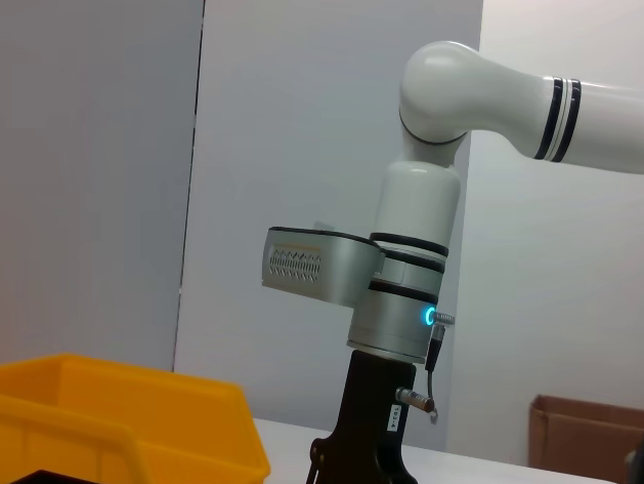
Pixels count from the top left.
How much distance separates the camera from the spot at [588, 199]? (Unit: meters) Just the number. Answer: 2.60
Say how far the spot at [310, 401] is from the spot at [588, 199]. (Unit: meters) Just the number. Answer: 2.07
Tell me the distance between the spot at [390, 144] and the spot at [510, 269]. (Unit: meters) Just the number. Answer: 1.86
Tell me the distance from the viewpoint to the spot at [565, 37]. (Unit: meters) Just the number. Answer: 2.67
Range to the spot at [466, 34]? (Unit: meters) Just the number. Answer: 0.89
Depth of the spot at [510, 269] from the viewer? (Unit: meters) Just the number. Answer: 2.61
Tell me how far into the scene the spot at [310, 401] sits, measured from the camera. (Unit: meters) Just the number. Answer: 0.90
